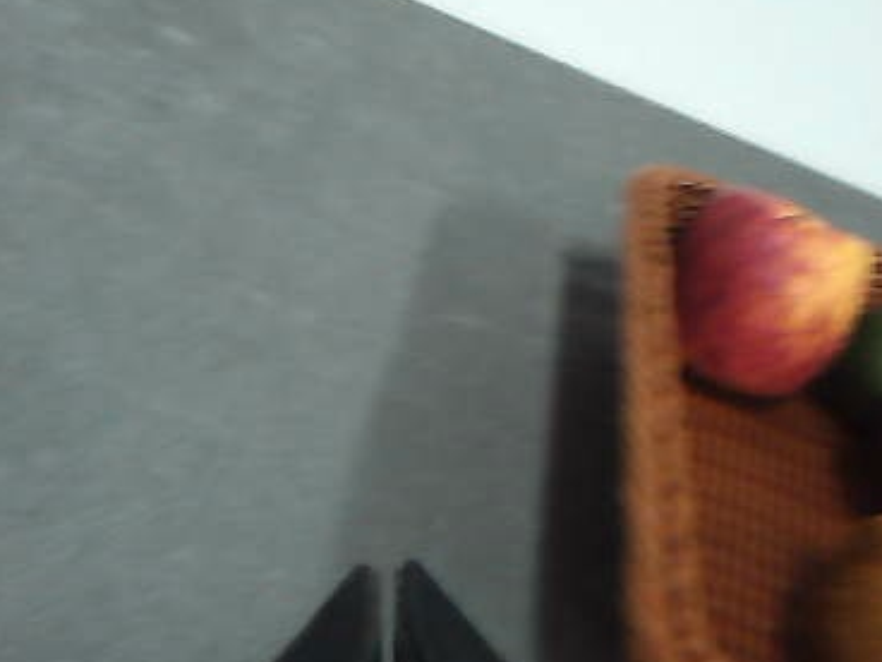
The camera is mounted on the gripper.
* **jaw tips to the wicker basket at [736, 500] forward along the gripper's axis:** 0.214 metres.
* **range to the yellow-brown fruit at [772, 279]:** 0.378 metres.
* **the yellow-brown fruit at [772, 279] lateral position vs fingertips:** 0.132 metres right.
